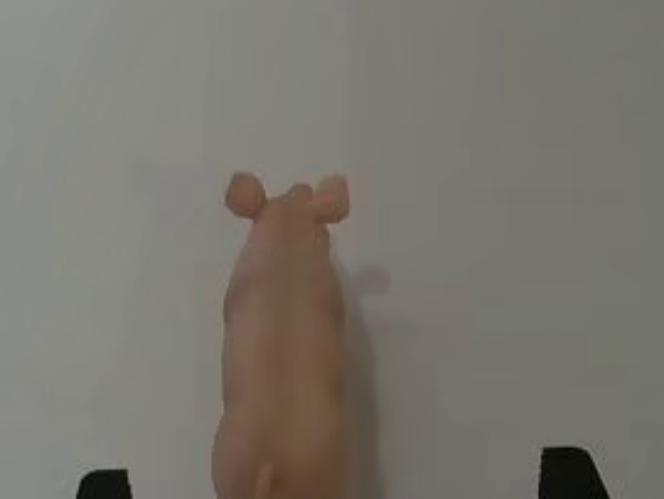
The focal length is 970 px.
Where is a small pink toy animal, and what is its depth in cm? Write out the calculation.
Pixel: (281, 428)
Edges: (224, 362), (342, 367)
Span in pixels = sqrt((342 - 224)^2 + (367 - 362)^2) = 118 px
Physical span: about 2.6 cm
Depth = focal length * physical span / span in pixels = 970 * 2.6 / 118 = 21.4 cm
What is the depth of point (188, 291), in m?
0.274
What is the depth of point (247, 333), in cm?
21.4
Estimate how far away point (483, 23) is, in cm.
33.0
